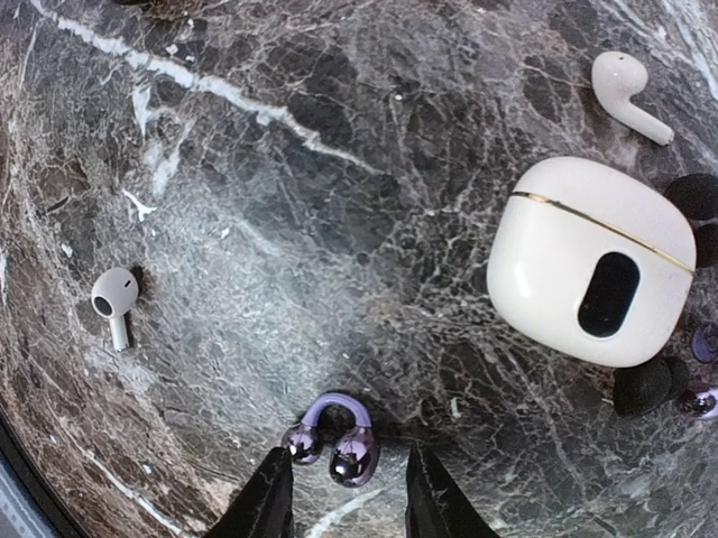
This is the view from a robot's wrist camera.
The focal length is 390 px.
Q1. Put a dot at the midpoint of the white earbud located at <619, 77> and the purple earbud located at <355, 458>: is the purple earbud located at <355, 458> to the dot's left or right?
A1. Left.

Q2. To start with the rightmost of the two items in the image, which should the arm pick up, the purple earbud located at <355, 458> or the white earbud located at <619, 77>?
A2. The white earbud.

